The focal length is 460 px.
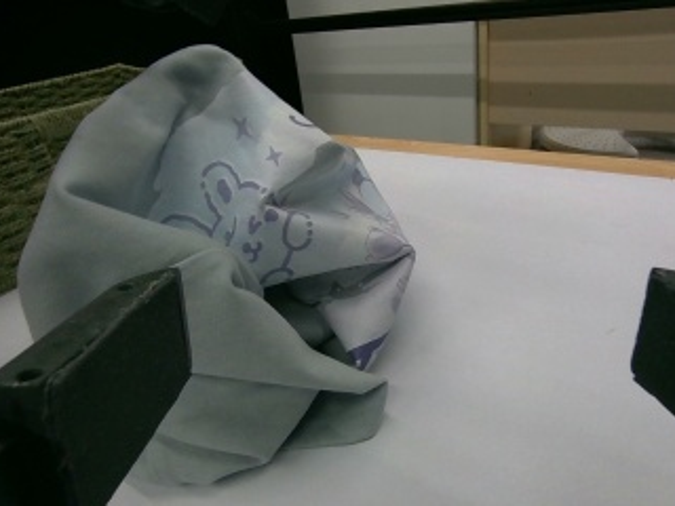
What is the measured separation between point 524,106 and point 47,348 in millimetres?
1608

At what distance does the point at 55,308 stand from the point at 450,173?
364 mm

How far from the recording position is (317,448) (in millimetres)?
208

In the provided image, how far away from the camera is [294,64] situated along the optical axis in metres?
1.592

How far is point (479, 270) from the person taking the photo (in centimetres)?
30.6

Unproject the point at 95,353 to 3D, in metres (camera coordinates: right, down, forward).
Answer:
(-0.033, 0.014, 0.064)

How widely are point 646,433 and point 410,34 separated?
1564mm

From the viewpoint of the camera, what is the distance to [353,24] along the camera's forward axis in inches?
51.03

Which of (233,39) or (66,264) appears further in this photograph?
(233,39)

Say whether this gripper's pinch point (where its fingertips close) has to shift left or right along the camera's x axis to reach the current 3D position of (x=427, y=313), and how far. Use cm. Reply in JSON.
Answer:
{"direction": "right", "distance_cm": 3.9}

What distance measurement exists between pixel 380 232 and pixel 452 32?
1.450 meters

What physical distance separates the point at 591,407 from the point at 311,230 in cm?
15.0

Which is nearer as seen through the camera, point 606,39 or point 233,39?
point 606,39

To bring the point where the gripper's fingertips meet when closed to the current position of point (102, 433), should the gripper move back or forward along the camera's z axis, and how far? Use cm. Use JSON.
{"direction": "back", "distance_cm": 4.6}

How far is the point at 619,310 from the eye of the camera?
0.821ft

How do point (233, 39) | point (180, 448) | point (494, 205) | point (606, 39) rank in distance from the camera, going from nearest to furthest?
point (180, 448)
point (494, 205)
point (606, 39)
point (233, 39)

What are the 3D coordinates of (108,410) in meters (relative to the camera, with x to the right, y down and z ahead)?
(-0.032, 0.022, 0.067)

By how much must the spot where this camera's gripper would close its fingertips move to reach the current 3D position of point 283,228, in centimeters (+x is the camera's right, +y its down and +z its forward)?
(-3.9, -1.7, 8.8)

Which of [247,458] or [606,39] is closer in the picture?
[247,458]

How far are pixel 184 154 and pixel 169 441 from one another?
0.124 meters

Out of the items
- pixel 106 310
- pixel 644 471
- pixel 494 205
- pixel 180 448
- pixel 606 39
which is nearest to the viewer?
pixel 106 310

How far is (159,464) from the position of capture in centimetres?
20.4

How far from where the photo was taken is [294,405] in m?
0.205

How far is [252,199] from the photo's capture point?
0.655 feet

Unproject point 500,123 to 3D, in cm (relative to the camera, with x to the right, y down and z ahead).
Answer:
(55.8, -44.3, 152.4)

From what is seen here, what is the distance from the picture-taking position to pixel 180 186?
20.3cm

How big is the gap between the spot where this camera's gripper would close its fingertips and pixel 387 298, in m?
0.115
